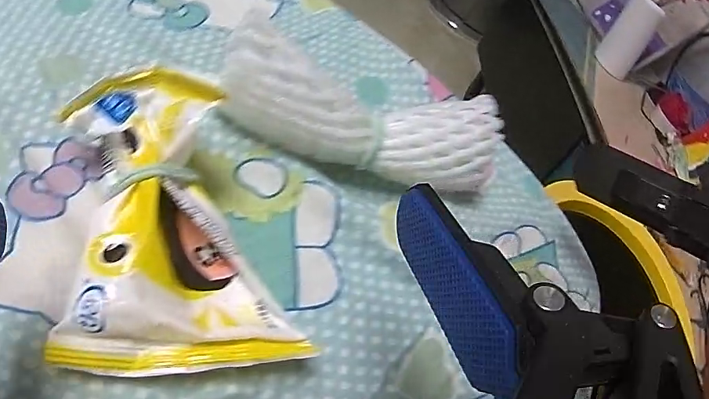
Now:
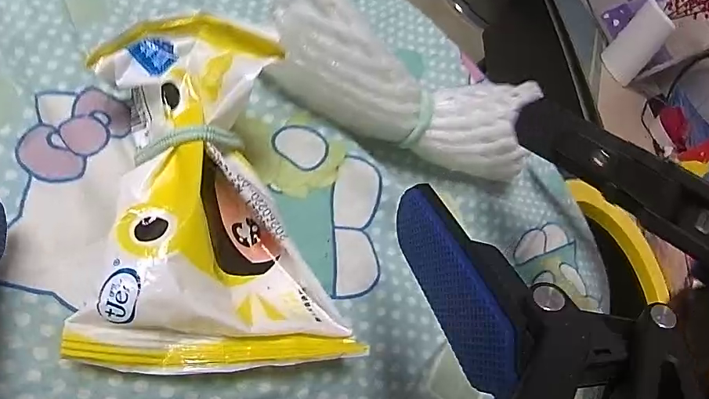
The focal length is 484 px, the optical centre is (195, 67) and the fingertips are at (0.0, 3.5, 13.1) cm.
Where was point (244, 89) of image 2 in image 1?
[192, 130]
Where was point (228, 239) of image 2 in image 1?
[189, 260]
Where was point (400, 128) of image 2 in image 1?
[352, 152]
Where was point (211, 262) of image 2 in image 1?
[172, 280]
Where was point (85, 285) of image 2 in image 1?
[64, 303]
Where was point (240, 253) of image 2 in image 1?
[199, 272]
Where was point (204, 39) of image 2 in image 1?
[163, 89]
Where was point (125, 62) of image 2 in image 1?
[92, 115]
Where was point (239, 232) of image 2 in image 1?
[201, 254]
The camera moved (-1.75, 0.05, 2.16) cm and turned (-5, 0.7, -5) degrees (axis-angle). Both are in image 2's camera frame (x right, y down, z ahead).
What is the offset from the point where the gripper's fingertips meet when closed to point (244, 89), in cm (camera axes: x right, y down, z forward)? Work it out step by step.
Match in image 1: (192, 130)
Lens distortion: small
Corrected for the turn = (192, 130) rotated by (5, -0.7, 5) degrees = (183, 87)
Shift in x = 183 − 244 = -61 px
Pixels from centre = 183 − 195 = -12 px
Depth = (focal length × move right − pixels from centre × move ahead) / shift = (484 × (-1.75) − (-12) × 2.16) / (-61) = (-847 − (-25.92)) / (-61) = -821.08 / (-61) = 13.5 cm
Right of the camera = (x − centre x) × depth / focal length = (244 − 195) × 13.5 / 484 = 1.4 cm
Down from the camera = (y − centre y) × depth / focal length = (89 − 67) × 13.5 / 484 = 0.6 cm
Offset = (right, down, depth) − fingertips = (1.4, 0.6, 13.5) − (0.0, 3.5, 13.1) = (1.4, -2.9, 0.4) cm
Between the fingers? no
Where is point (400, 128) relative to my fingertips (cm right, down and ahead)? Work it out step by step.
Match in image 1: (352, 152)
Lens distortion: too large to triangulate
Depth by eye ≈ 16.7 cm
Right of the camera ≈ 7.6 cm
Down from the camera ≈ 2.3 cm
Offset = (right, down, depth) − fingertips = (7.6, 2.3, 16.7) − (0.0, 3.5, 13.1) = (7.6, -1.2, 3.6) cm
Between the fingers? no
